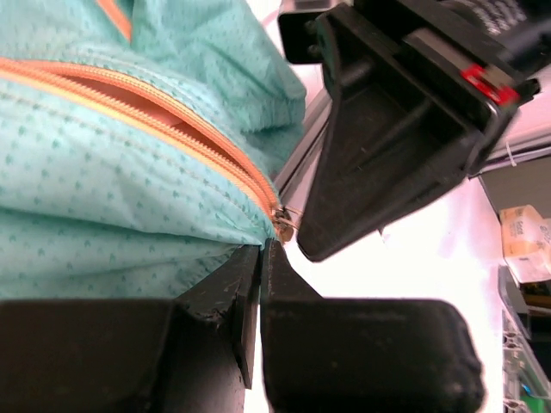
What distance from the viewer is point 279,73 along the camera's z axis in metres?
0.249

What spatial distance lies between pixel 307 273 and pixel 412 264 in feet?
0.658

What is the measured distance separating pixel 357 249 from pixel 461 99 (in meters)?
0.216

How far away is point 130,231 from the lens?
0.124 metres

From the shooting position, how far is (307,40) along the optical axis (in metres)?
0.222

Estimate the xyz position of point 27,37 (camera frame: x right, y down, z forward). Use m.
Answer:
(-0.122, -0.085, 0.165)

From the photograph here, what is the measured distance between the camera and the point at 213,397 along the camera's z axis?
0.208 ft

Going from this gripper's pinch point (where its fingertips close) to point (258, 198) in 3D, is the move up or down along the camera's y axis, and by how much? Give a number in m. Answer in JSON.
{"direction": "up", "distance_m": 0.021}

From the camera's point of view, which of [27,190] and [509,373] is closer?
[27,190]

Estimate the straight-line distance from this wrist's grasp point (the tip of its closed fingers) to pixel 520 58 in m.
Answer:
0.144

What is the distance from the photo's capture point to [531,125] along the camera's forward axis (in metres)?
0.590

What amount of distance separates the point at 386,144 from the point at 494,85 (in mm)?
43

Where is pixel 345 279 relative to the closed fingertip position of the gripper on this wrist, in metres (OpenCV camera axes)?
(0.069, 0.046, 0.154)

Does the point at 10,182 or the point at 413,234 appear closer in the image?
the point at 10,182

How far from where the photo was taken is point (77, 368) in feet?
0.099

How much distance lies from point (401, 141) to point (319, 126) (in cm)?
20.7

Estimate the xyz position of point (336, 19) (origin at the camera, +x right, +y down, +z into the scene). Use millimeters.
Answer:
(30, -95, 168)

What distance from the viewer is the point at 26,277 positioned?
11.7cm

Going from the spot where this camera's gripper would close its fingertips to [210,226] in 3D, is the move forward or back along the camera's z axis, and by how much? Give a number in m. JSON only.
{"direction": "back", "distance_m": 0.028}

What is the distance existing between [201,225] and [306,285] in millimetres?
45

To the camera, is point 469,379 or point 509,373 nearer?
point 469,379

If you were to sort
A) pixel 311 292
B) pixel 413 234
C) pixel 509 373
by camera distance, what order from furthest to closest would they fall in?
1. pixel 509 373
2. pixel 413 234
3. pixel 311 292

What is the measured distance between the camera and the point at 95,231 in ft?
0.393

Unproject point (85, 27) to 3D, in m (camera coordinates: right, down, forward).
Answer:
(-0.108, -0.103, 0.190)

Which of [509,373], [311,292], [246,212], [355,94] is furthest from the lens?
[509,373]

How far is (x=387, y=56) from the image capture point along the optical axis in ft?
0.489

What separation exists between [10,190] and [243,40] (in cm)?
18.5
